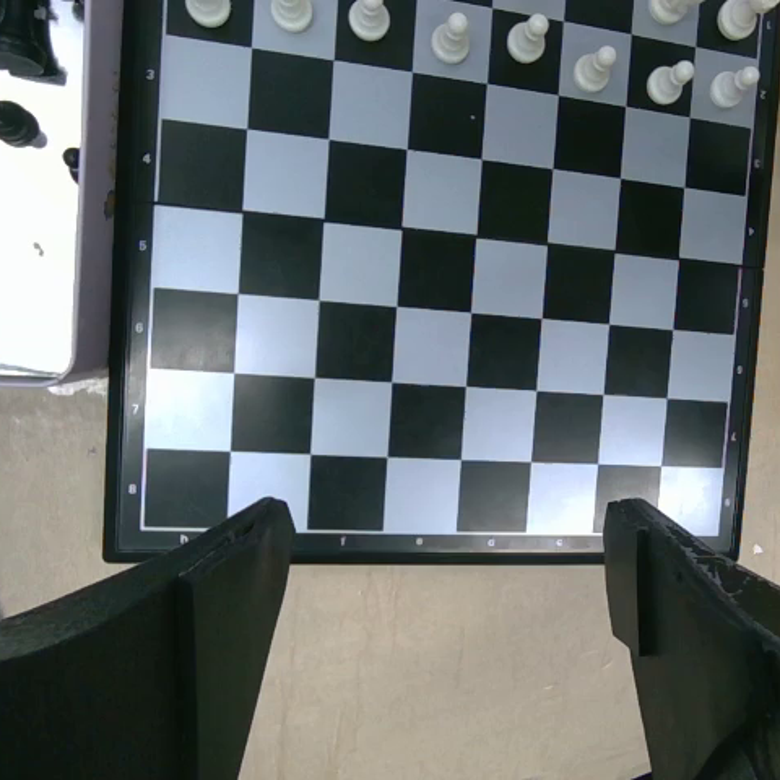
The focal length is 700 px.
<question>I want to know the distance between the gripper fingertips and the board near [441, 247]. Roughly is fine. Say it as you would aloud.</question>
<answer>seventeen centimetres</answer>
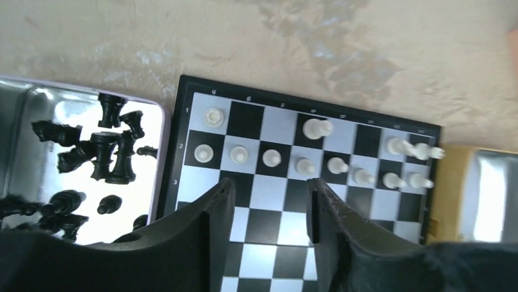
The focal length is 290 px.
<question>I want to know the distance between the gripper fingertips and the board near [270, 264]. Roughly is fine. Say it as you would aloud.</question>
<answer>sixteen centimetres</answer>
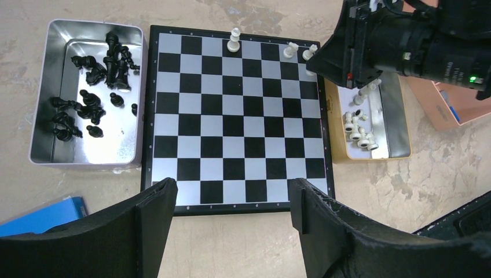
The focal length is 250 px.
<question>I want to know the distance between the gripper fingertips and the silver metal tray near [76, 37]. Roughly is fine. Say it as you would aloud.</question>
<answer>thirty-six centimetres</answer>
